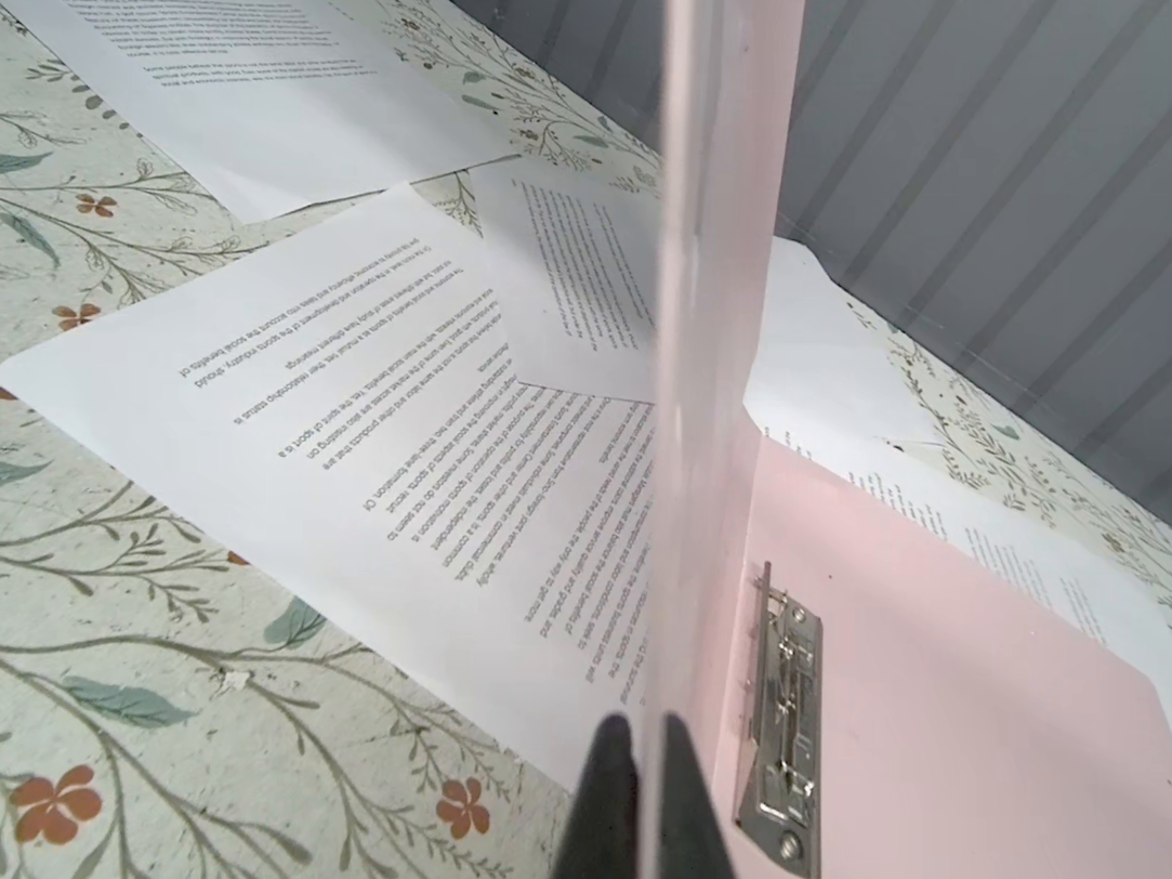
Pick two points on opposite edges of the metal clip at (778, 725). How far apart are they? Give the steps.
True size ≈ 9.3 cm
Endpoints: (777, 862), (780, 591)
Apparent size = √((780 − 777)² + (862 − 591)²) = 271 px
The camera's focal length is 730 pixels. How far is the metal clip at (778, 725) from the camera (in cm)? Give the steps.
Depth = focal length × true size ÷ apparent size = 730 × 9.3 ÷ 271 = 25.1 cm
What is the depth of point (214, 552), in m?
0.21
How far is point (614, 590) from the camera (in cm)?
26.1
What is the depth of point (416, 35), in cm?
55.9
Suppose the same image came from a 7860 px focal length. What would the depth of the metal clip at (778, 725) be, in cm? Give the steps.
Depth = focal length × true size ÷ apparent size = 7860 × 9.3 ÷ 271 = 269.7 cm
